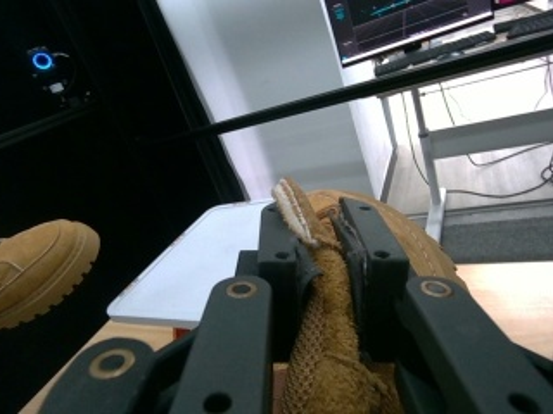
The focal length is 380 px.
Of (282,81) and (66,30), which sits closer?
(66,30)

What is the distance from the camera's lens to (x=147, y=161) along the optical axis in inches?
64.58

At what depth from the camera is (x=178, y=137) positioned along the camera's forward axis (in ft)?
4.928

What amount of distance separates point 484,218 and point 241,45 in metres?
1.341

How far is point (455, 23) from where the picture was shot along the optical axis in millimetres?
1468

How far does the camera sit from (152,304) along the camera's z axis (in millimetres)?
436

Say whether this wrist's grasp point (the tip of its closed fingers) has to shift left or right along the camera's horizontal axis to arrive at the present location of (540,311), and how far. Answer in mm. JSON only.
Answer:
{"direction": "right", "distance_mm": 308}

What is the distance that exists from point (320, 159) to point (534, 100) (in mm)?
1234

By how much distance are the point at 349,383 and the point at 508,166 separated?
7.367ft

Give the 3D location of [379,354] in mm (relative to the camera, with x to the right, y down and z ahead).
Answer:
(22, 32, 81)

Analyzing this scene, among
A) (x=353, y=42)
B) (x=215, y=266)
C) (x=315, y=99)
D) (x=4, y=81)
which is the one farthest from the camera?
(x=353, y=42)

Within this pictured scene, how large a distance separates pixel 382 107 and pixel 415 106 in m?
0.760

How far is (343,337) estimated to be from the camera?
3.07 inches

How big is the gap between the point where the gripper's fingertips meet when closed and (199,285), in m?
0.349

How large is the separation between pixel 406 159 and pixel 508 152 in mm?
577

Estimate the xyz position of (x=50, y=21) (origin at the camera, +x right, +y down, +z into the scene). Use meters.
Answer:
(-0.826, -0.682, 1.384)

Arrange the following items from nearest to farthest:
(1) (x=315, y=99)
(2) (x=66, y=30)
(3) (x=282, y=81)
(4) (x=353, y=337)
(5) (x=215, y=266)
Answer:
(4) (x=353, y=337) → (5) (x=215, y=266) → (1) (x=315, y=99) → (2) (x=66, y=30) → (3) (x=282, y=81)

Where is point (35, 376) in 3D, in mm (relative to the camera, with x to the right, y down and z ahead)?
(-780, 552, 1225)

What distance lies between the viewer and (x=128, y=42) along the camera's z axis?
1.457 m

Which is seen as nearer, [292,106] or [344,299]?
[344,299]

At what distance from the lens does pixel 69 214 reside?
138.6 centimetres

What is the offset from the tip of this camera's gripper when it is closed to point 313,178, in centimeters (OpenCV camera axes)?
(18.5, -15.5, 185.6)

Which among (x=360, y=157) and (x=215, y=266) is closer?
(x=215, y=266)

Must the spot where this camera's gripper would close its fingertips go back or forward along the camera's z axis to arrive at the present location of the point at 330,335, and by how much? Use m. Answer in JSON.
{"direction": "back", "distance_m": 0.034}

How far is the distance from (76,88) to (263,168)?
929 mm

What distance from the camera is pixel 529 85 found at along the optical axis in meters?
1.994

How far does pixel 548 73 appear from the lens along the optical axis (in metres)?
1.981
